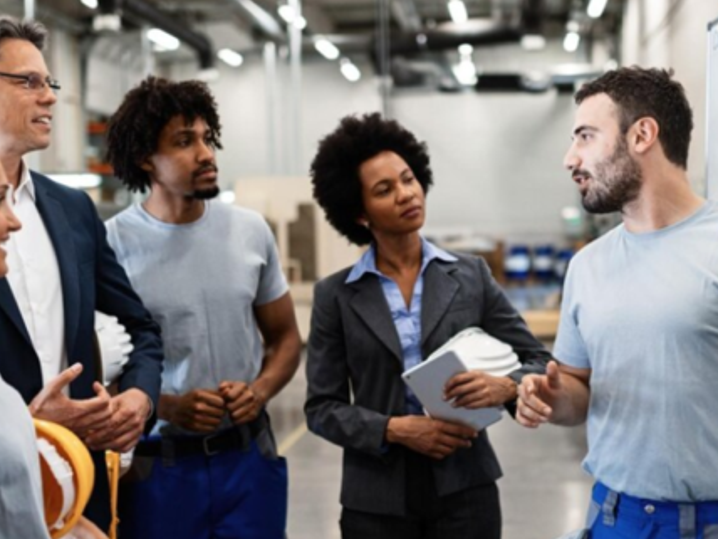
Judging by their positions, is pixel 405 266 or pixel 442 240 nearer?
pixel 405 266

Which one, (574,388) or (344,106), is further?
(344,106)

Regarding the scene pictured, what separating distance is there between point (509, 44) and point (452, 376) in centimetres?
1386

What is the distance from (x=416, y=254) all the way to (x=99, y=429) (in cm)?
95

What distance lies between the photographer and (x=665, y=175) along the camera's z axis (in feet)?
5.87

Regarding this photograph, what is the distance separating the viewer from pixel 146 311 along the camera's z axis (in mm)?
2138

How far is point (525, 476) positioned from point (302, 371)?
4.07 m

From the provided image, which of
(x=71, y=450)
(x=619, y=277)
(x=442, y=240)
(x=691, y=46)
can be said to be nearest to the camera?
(x=71, y=450)

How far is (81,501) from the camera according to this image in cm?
148

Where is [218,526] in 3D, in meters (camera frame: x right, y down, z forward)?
(-0.36, 0.65, 2.28)

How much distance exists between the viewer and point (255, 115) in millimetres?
16021

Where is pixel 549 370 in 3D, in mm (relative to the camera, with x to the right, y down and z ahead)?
(384, 203, 1786)

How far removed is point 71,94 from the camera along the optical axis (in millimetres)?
13285

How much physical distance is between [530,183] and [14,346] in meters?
14.0

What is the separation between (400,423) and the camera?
207 cm

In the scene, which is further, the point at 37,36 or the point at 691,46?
the point at 691,46

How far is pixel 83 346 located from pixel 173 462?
0.52 meters

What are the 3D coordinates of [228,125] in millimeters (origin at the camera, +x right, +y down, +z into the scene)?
(-2323, -2582, 16122)

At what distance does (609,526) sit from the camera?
1.78 m

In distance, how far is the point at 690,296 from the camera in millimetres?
1673

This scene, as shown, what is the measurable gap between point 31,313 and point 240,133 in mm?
14503

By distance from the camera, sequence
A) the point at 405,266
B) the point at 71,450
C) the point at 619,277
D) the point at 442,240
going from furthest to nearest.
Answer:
the point at 442,240, the point at 405,266, the point at 619,277, the point at 71,450

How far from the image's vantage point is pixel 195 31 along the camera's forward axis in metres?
13.7
